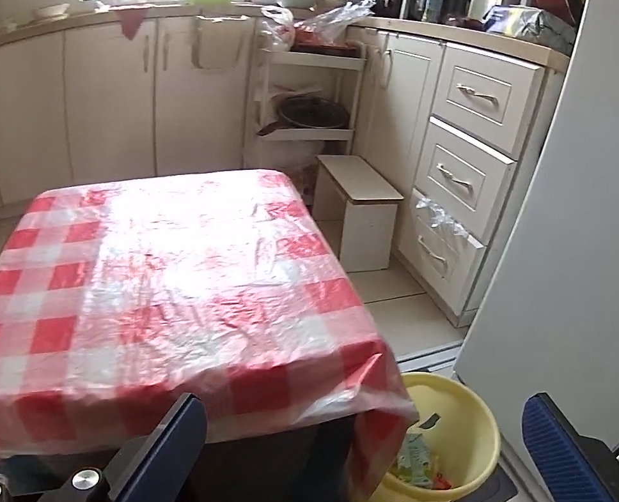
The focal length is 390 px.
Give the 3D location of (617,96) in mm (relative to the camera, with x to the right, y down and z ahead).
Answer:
(412, -229, 388)

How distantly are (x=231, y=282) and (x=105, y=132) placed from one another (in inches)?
49.77

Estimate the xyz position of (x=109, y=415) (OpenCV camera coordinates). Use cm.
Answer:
(-18.9, 14.4, 30.4)

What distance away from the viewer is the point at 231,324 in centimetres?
40.7

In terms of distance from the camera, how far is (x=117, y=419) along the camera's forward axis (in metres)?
0.31

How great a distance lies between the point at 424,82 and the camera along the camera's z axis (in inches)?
40.46

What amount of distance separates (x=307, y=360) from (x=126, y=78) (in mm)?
1388

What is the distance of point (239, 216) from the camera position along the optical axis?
0.62m

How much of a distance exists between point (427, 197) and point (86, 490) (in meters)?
1.10

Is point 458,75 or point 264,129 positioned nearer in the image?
point 458,75

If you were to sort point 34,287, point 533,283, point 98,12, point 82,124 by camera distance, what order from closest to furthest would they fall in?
point 34,287, point 533,283, point 98,12, point 82,124

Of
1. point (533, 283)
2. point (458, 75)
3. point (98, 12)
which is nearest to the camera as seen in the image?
point (533, 283)

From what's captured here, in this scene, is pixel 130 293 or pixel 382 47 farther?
pixel 382 47

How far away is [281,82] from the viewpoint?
1456 mm

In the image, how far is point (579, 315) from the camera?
489mm

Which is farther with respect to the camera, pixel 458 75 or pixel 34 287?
pixel 458 75

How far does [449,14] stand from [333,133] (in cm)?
62.0

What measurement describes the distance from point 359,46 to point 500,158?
805 mm

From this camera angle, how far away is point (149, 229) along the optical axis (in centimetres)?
56.0

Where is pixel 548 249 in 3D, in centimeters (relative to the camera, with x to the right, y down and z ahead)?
(37.8, -0.9, 54.4)

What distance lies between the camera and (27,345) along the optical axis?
0.34 m

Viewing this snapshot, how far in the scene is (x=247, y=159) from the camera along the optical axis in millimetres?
1561

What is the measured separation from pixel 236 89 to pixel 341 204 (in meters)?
0.65
